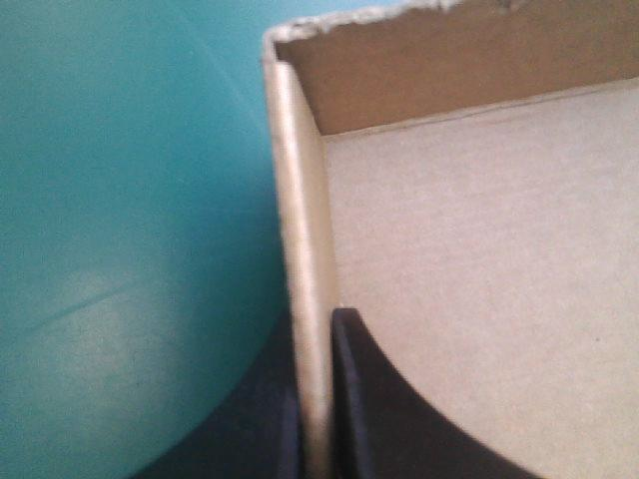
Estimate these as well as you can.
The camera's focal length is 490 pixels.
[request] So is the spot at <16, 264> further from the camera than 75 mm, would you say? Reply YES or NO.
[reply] YES
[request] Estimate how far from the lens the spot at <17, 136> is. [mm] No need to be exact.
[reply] 171
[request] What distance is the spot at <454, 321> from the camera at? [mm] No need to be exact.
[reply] 164
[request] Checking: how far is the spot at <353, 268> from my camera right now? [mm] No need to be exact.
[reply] 164
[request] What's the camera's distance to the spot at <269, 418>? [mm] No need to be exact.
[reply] 73
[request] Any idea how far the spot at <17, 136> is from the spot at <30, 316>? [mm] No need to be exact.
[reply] 62
